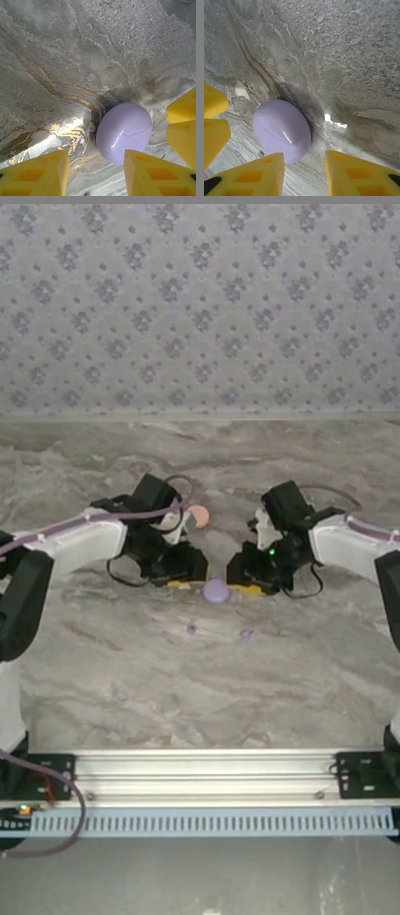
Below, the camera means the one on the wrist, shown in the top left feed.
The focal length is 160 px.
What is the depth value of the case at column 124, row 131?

Approx. 11.5 cm

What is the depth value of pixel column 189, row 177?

Approx. 6.2 cm

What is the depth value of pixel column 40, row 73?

Approx. 9.3 cm

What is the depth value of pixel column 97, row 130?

Approx. 11.9 cm

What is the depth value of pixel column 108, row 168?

Approx. 14.9 cm

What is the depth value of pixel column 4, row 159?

Approx. 9.4 cm

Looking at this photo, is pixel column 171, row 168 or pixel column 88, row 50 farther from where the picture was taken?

Pixel column 88, row 50

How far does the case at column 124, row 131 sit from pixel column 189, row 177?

Approx. 5.5 cm

